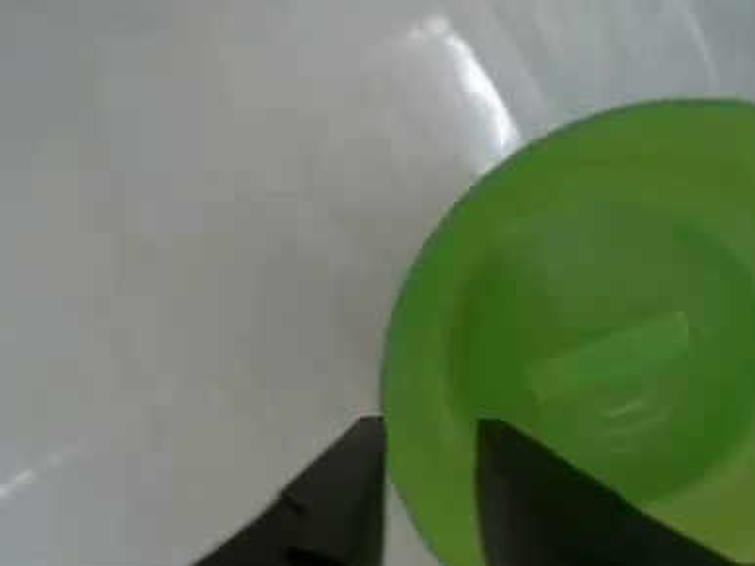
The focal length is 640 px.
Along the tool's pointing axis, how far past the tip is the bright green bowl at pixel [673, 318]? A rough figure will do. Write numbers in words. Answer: Seven centimetres.
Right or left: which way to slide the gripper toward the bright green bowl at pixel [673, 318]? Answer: Right.
